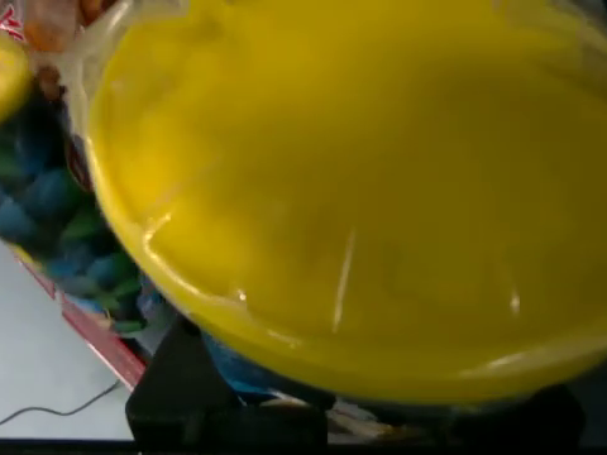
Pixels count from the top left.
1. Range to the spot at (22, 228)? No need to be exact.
18cm
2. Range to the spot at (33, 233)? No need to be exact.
19cm
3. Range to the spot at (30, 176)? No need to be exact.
17cm
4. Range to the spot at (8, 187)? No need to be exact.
17cm
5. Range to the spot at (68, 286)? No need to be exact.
24cm
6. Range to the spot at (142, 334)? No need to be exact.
31cm
